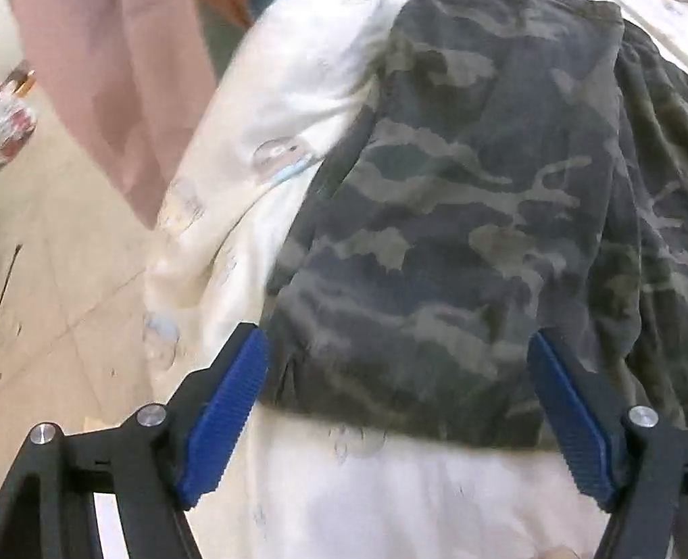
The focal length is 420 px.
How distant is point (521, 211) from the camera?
26.5 cm

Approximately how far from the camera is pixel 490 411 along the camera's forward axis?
0.225 m

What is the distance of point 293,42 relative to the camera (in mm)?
318

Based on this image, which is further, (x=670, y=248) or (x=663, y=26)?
(x=663, y=26)

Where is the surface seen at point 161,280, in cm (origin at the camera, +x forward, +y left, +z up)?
(33.7, 15.8, -0.5)

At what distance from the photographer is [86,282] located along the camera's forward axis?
941mm

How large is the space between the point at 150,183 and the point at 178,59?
0.265m

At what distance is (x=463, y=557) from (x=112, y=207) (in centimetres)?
116.5

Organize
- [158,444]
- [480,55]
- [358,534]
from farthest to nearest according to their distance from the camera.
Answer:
1. [480,55]
2. [358,534]
3. [158,444]

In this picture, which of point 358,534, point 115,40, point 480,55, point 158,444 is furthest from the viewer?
point 115,40

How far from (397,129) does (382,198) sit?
0.206 feet

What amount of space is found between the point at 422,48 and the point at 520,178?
0.142m

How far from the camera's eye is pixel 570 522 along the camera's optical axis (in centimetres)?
20.6

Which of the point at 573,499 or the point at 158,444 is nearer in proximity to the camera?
the point at 158,444

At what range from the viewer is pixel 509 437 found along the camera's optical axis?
228 millimetres

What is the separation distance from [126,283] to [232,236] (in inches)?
30.00

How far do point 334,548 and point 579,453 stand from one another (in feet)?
0.613

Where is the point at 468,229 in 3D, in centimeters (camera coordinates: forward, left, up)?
(26.7, -8.2, 3.3)

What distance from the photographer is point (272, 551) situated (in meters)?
0.203

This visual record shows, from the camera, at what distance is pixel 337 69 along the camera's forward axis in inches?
13.25

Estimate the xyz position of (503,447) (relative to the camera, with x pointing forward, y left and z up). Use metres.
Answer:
(0.232, -0.096, -0.108)

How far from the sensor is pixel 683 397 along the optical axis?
0.220 metres
